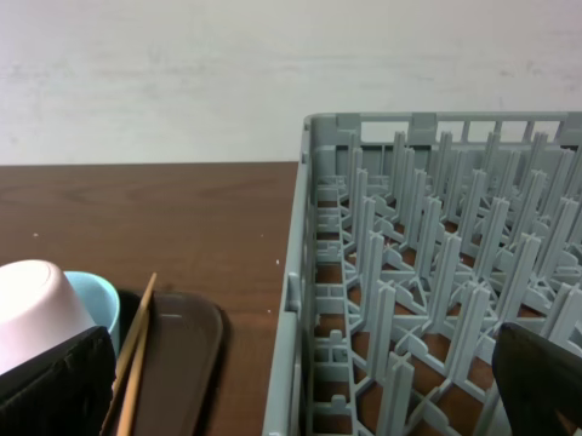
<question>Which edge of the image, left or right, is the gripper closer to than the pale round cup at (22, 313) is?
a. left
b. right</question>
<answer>b.</answer>
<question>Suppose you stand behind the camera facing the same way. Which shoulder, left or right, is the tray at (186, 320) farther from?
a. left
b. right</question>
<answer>b.</answer>
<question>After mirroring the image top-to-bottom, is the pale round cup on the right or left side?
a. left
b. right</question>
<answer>a.</answer>
